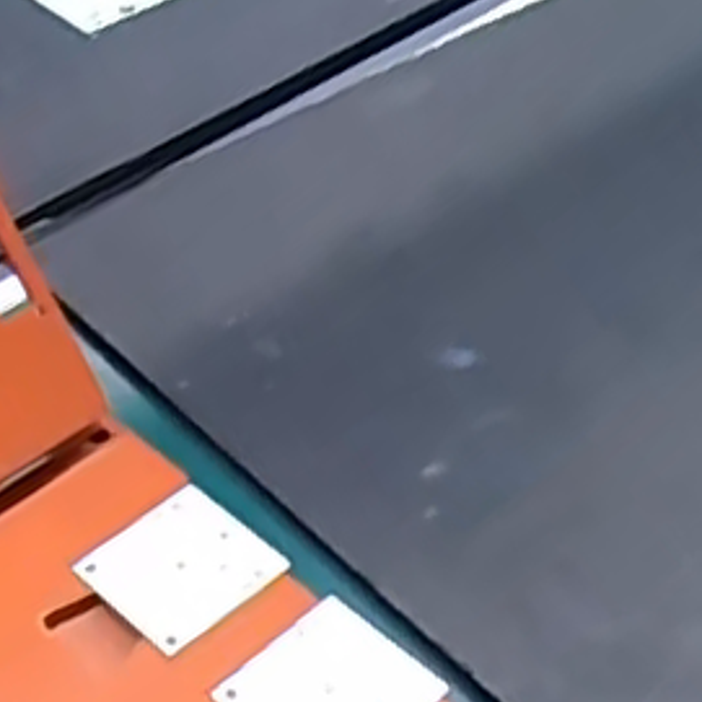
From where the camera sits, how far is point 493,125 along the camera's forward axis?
65.1 cm

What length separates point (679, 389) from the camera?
0.542 meters

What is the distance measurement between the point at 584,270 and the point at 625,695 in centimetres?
19.1

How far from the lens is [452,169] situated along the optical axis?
2.067ft

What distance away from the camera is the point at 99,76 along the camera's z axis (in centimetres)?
66.7

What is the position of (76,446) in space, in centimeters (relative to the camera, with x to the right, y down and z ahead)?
(-8.7, 3.0, 46.7)

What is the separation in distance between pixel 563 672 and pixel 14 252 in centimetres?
20.7

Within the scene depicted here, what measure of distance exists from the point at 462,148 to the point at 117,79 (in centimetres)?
15.9

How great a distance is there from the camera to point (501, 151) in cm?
63.9

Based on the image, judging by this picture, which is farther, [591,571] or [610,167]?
[610,167]

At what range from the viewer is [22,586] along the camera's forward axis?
426 millimetres

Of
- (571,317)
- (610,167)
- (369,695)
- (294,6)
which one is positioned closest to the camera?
(369,695)

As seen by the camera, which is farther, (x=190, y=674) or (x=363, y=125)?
(x=363, y=125)

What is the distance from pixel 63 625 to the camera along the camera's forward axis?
418mm

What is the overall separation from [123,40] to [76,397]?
0.275 metres

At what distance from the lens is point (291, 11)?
70.1cm

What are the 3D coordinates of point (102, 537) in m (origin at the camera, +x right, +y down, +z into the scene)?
(-0.074, 0.055, 0.439)

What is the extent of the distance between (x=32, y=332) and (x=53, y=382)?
0.054 feet

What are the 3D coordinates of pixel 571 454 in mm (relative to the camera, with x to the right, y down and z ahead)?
(75, 35, 516)

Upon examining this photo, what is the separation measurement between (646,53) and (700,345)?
19.5 cm

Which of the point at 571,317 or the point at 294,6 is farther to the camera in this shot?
the point at 294,6

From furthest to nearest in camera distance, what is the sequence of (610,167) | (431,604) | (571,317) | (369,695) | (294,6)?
(294,6), (610,167), (571,317), (431,604), (369,695)

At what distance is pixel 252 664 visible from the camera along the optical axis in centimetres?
40.6
